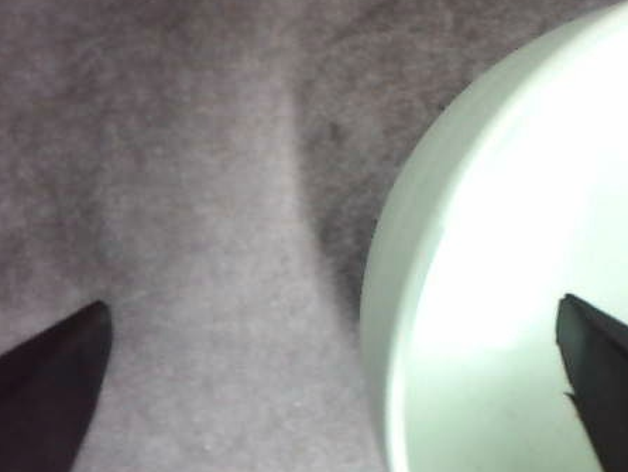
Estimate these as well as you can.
**Question:** sideways move needed to align with the bowl located at (603, 168)? Use a full sentence.
**Answer:** The side offset from the fingertips to the bowl located at (603, 168) works out to 7.1 cm to the right.

**Question:** How far is the bowl located at (603, 168) beyond where the jaws currently end, along the gripper axis? Use a full sentence.
**Answer:** The bowl located at (603, 168) lies ahead of the gripper tips, along the gripper axis, by 5.8 cm.

**Question:** In the gripper frame, how far must I translate up or down so I'm aligned with the bowl located at (603, 168)? Use a full sentence.
**Answer:** In the wrist camera image, the vertical offset of the bowl located at (603, 168) from the gripper's pointing line is 0.8 cm up.

